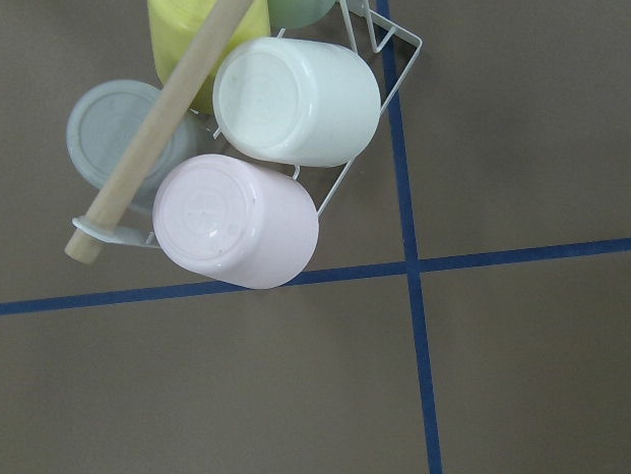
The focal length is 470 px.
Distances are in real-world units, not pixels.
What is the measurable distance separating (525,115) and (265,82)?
0.239 metres

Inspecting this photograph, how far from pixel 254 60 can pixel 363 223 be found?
0.182 m

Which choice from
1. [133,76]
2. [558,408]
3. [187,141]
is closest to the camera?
[187,141]

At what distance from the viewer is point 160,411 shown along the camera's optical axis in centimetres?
38.3

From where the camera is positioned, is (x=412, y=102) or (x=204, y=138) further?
(x=412, y=102)

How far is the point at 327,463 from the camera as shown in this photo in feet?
1.210

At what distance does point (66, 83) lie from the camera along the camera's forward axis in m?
0.404

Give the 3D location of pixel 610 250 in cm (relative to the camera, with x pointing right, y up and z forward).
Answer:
(22.5, -1.0, 35.9)

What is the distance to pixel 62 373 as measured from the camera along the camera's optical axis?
392 millimetres

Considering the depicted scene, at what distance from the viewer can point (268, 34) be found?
0.262m

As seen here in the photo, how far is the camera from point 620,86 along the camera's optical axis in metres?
0.364

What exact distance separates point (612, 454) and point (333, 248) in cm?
26.1

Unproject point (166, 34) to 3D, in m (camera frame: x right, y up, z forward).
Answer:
(-0.074, 0.100, 0.235)

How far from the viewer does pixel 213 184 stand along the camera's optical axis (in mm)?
221

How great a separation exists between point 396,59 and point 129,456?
0.386m

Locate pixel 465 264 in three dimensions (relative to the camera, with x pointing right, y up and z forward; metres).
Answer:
(0.117, -0.022, 0.368)

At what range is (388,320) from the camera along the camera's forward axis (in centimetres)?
37.1

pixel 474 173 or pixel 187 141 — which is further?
pixel 474 173

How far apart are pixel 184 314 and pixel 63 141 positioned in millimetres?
180

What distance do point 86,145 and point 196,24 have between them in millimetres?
78

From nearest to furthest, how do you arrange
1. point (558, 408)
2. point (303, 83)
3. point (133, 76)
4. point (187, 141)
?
point (303, 83)
point (187, 141)
point (558, 408)
point (133, 76)

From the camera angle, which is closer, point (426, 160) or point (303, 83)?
point (303, 83)

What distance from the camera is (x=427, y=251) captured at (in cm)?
37.1
